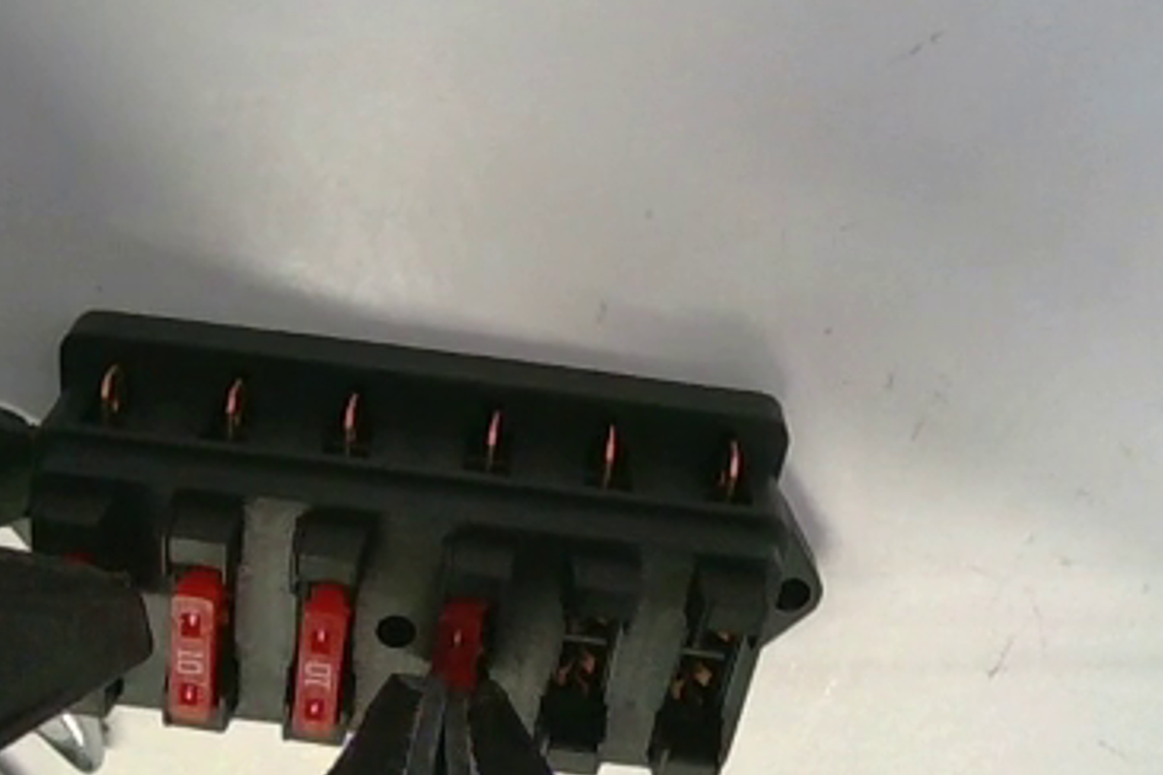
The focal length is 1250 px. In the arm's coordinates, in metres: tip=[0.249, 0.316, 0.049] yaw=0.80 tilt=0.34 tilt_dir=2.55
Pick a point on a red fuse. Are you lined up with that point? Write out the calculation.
Red fuse: pixel (325, 611)
Where the gripper would land: (427, 650)
Gap right in the picture ≈ -0.012 m
Gap up in the picture ≈ 0.009 m
Picture right, in the arm's axes = (cos(yaw), sin(yaw)) = (cos(0.80), sin(0.80)) = (0.697, 0.717)
Picture up, in the arm's axes = (-sin(yaw), cos(yaw)) = (-0.717, 0.697)
Move = gap right * picture right + gap up * picture up = -0.012 * (0.697, 0.717) + 0.009 * (-0.717, 0.697) = (-0.015, -0.002) m
Target = tip + move = (0.249, 0.316) + (-0.015, -0.002) = (0.234, 0.314) m
Distance to move = sqrt((-0.015)^2 + (-0.002)^2) = 0.015 m
Lined up (within 0.02 m)? 0.015 < 0.02, so yes
